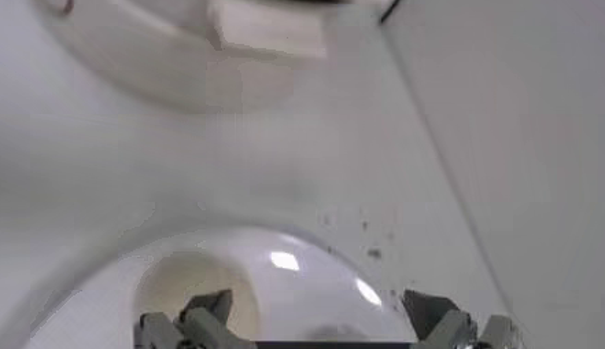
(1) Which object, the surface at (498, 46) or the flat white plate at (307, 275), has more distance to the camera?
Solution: the surface at (498, 46)
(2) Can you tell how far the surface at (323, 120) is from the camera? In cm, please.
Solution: 42.8cm
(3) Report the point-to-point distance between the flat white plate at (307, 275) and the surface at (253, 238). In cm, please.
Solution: 5.3cm
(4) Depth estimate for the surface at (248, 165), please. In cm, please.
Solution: 37.4cm
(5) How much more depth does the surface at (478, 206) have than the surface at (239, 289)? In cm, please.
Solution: 15.3cm
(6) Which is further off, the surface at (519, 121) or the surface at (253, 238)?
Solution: the surface at (519, 121)
